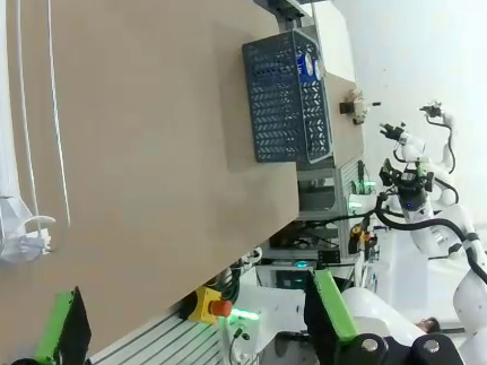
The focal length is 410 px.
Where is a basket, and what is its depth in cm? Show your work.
Position in the image: (286, 90)
Edge pixels: (279, 34), (294, 161)
Size in pixels = √((294 - 279)² + (161 - 34)²) = 128 px
Physical size ≈ 28.3 cm
Depth = focal length × physical size / size in pixels = 410 × 28.3 / 128 = 90.6 cm
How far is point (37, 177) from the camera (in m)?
0.425
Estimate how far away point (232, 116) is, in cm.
83.4
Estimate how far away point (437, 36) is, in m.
3.375
